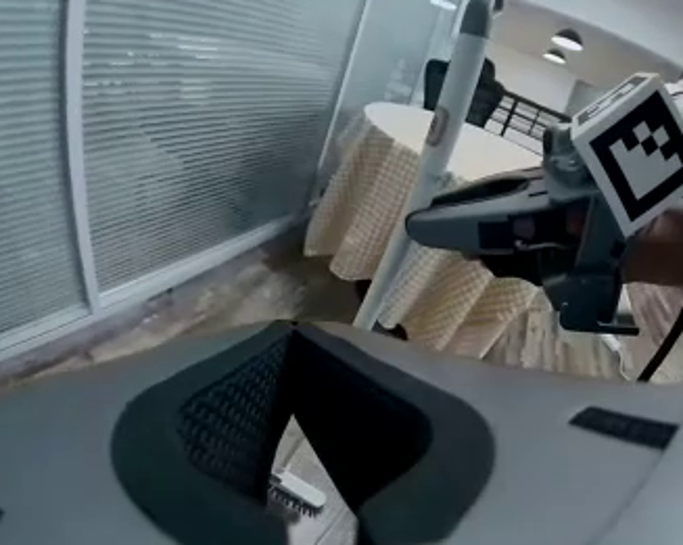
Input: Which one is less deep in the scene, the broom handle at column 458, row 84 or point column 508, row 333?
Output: The broom handle at column 458, row 84.
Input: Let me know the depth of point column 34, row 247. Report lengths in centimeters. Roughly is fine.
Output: 57 cm.
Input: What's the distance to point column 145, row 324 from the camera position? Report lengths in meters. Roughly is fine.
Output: 0.95 m.
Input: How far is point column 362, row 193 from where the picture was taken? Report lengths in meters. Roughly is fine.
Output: 0.95 m.
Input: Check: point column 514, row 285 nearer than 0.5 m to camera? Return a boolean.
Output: False
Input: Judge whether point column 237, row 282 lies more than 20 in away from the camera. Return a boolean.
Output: True
